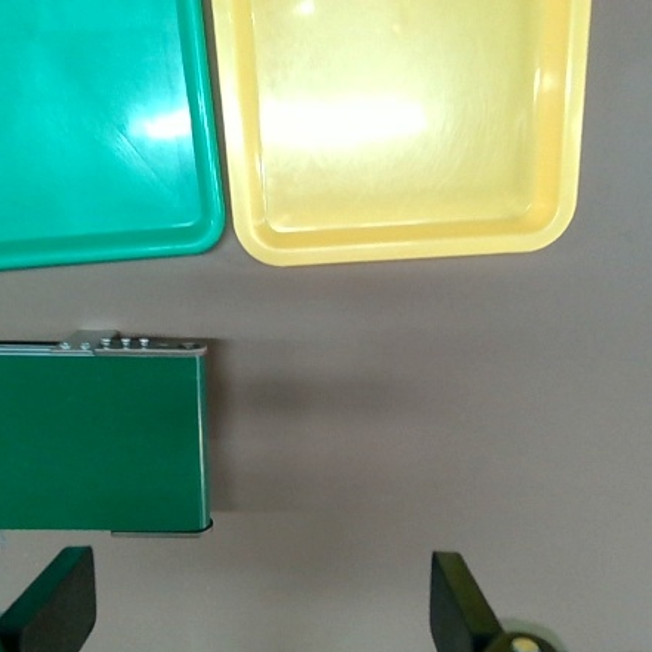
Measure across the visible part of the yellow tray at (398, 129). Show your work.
Actual span ≈ 26.6 cm
Opposite edges: (225, 133), (580, 133)
Apparent span = 580 - 225 = 355 px
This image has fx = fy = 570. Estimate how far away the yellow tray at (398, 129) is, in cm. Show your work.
Distance = focal length · actual span / apparent span = 570 · 26.6 / 355 = 42.7 cm
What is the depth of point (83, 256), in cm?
45.3
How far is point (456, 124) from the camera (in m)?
0.446
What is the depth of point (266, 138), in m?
0.448
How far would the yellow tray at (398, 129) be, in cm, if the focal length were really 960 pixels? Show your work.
Distance = focal length · actual span / apparent span = 960 · 26.6 / 355 = 71.9 cm
